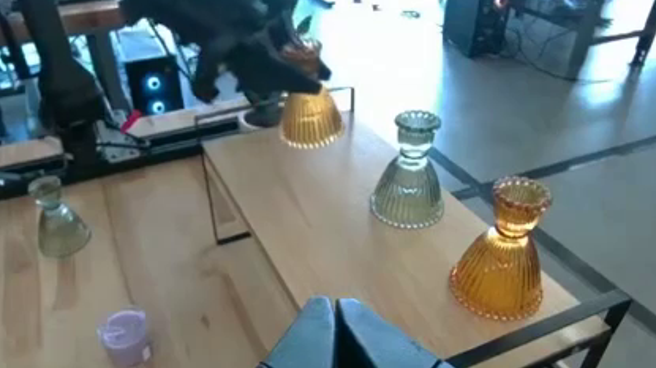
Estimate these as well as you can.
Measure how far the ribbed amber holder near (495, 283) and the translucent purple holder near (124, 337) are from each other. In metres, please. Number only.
0.353

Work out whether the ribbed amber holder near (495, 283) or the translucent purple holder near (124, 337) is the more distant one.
translucent purple holder

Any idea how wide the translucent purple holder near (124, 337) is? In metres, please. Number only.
0.043

